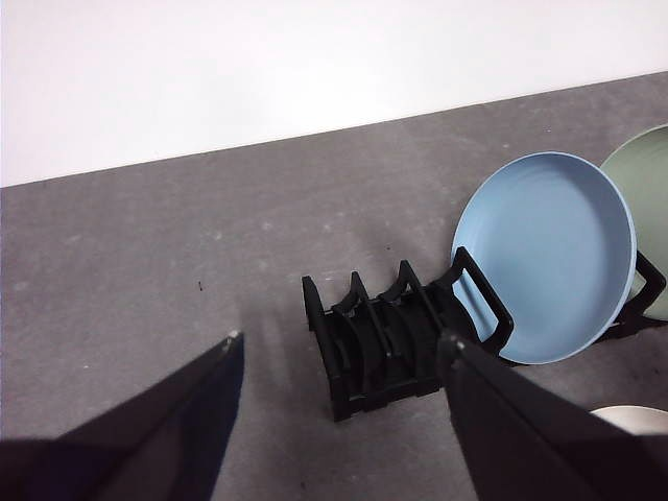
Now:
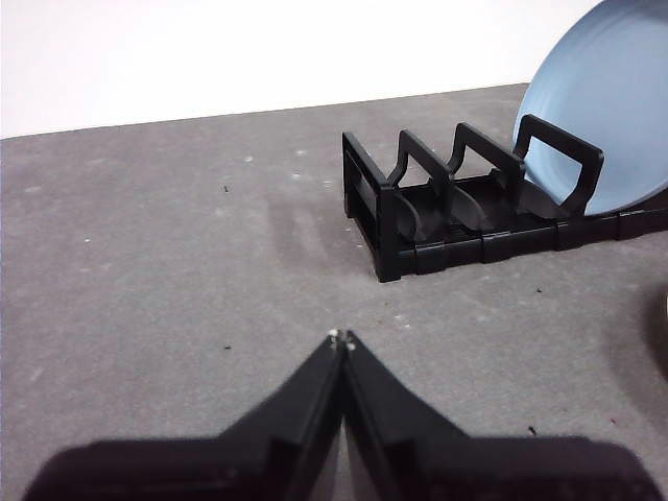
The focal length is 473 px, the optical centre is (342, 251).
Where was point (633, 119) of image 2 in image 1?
[545, 274]
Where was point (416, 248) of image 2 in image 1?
[362, 395]
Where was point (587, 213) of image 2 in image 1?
[501, 355]
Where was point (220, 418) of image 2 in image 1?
out of view
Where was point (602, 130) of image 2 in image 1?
[522, 271]
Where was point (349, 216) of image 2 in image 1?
[310, 329]
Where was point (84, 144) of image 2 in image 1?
[56, 208]
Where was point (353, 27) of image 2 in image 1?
[313, 66]
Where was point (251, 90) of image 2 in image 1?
[214, 129]
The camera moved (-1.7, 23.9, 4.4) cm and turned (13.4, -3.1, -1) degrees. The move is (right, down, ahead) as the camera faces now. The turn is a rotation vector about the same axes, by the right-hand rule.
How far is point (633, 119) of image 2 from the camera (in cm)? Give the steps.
In image 1: (545, 274)
Lens distortion: small
Without the rotation = (545, 274) rotated by (-13.4, 3.1, 1) degrees = (584, 395)
Parallax in y = 395 - 119 = 276 px
Pixels from centre = 395 - 251 = 144 px
Depth = (focal length × move down - pixels from centre × move ahead) / parallax = (473 × 23.9 - 144 × 4.4) / 276 = (11304.7 - 633.6) / 276 = 10671.1 / 276 = 38.7 cm
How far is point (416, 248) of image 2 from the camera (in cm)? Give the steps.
In image 1: (362, 395)
Lens distortion: small
Without the rotation = (362, 395) rotated by (-13.4, 3.1, 1) degrees = (388, 529)
Parallax in y = 529 - 248 = 281 px
Pixels from centre = 529 - 251 = 278 px
Depth = (focal length × move down - pixels from centre × move ahead) / parallax = (473 × 23.9 - 278 × 4.4) / 281 = (11304.7 - 1223.2) / 281 = 10081.5 / 281 = 35.9 cm
